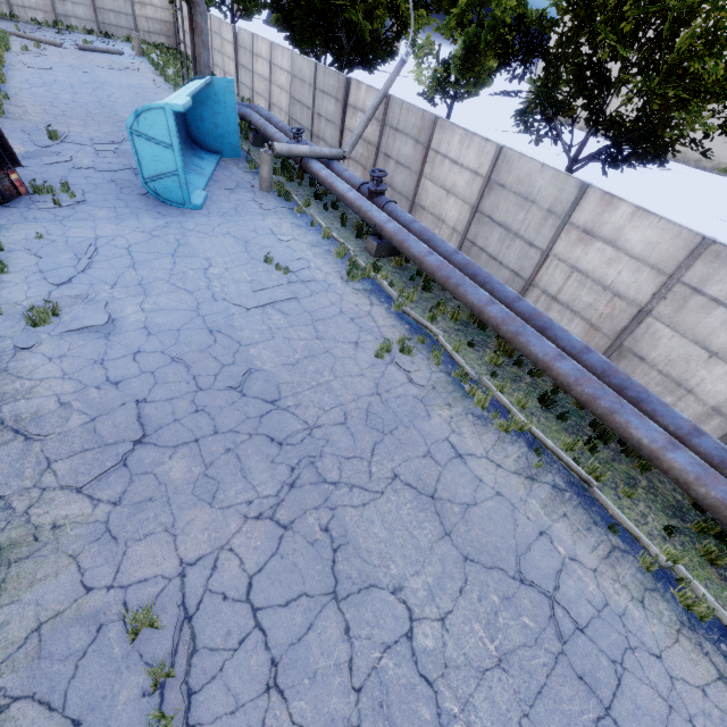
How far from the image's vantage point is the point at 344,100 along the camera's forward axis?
1573 centimetres

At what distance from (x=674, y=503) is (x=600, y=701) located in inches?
167

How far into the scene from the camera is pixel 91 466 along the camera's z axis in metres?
5.25

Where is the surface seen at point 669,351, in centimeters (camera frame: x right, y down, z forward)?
(706, -28, 838)

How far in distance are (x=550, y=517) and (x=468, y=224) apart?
9.31 meters

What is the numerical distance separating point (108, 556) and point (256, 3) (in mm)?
37498

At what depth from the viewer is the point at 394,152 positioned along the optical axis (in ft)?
46.6

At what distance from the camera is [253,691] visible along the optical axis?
393cm

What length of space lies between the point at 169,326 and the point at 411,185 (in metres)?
10.5

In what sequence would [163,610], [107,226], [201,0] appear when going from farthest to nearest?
[201,0], [107,226], [163,610]

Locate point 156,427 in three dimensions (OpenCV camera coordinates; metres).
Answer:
(-3.39, 1.05, 5.94)

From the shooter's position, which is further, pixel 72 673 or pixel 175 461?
pixel 175 461

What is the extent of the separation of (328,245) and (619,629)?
11234 mm

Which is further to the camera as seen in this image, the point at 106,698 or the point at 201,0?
the point at 201,0

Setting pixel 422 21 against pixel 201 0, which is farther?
pixel 422 21

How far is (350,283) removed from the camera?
34.3 ft

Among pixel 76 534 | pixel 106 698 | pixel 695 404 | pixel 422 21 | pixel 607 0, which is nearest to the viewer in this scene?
pixel 106 698

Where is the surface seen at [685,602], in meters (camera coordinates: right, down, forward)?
(4.93, 3.66, 5.57)

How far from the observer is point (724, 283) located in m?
7.36

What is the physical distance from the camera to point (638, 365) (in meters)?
8.96

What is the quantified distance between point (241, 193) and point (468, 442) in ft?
39.6

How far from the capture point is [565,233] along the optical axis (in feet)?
31.7

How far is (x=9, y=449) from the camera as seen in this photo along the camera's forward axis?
517 cm
